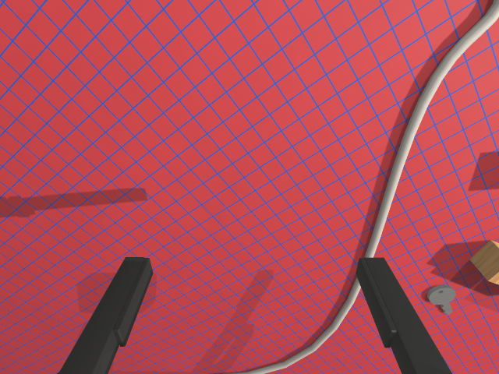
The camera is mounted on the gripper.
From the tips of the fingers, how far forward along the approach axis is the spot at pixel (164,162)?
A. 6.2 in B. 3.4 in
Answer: B.
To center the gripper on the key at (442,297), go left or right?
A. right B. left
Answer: A.
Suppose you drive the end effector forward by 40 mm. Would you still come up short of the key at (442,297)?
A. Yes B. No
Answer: A.
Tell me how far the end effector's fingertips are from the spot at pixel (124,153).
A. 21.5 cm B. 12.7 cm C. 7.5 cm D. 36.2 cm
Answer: B.
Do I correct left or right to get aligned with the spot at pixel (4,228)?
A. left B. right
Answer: A.
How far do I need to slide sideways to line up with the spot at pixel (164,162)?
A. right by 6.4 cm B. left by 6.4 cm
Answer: B.
